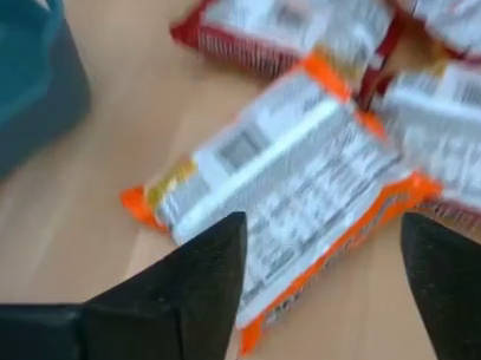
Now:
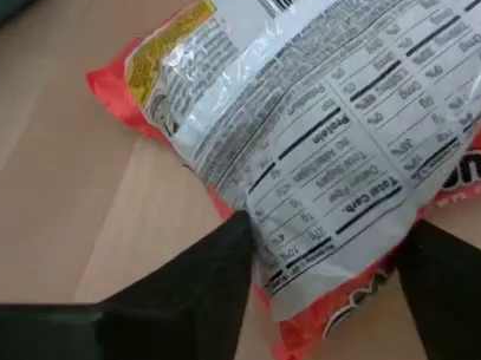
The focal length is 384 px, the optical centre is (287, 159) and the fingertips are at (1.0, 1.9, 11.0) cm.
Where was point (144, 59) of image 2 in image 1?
[156, 188]
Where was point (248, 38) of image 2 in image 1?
[217, 183]
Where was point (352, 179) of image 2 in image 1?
[271, 251]
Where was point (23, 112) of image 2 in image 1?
[66, 202]
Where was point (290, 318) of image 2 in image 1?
[245, 326]
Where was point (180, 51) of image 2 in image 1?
[178, 187]
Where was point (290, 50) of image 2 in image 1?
[238, 191]
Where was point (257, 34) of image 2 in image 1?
[221, 182]
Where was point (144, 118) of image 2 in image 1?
[155, 220]
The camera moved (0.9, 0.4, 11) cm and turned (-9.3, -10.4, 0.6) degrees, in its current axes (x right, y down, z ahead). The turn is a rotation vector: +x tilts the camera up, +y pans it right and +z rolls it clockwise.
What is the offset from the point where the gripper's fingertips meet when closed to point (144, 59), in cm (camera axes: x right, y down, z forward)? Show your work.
Same point in image 1: (156, 188)
Lens distortion: small
Corrected for the turn = (156, 188) rotated by (9.3, 10.4, -0.6) degrees = (230, 126)
Parallax in x = 230 - 144 = 86 px
Pixels from centre = 230 - 287 = -57 px
Depth = (focal length * move right - pixels from centre * move ahead) / parallax = (384 * 0.9 - (-57) * 11) / 86 = (345.6 - (-627)) / 86 = 972.6 / 86 = 11.3 cm
Right of the camera = (x - centre x) * depth / focal length = (144 - 287) * 11.3 / 384 = -4.2 cm
Down from the camera = (y - centre y) * depth / focal length = (59 - 159) * 11.3 / 384 = -2.9 cm
From the fingertips = (right, down, depth) - fingertips = (-4.2, -2.9, 11.3) - (1.0, 1.9, 11.0) = (-5.2, -4.8, 0.3) cm
If I closed now, would that point be between the fingertips? no
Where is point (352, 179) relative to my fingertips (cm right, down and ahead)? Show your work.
Same point in image 1: (271, 251)
Lens distortion: too large to triangulate
Depth by eye ≈ 8.4 cm
Right of the camera = (x - centre x) * depth / focal length = (352 - 287) * 8.4 / 384 = 1.4 cm
Down from the camera = (y - centre y) * depth / focal length = (179 - 159) * 8.4 / 384 = 0.4 cm
From the fingertips = (right, down, depth) - fingertips = (1.4, 0.4, 8.4) - (1.0, 1.9, 11.0) = (0.4, -1.5, -2.6) cm
If I closed now, would that point be between the fingertips? no
